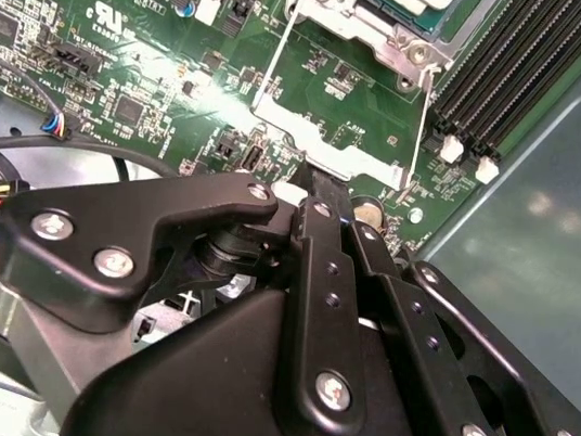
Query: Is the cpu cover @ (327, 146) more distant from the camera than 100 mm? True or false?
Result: True.
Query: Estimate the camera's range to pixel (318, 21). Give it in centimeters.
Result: About 16.4 cm.
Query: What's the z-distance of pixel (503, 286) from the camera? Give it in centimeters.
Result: About 21.0 cm.
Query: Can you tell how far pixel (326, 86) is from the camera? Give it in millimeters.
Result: About 186 mm.
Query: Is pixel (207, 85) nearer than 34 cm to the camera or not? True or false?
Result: True.
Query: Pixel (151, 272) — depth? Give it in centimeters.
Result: About 7.4 cm.
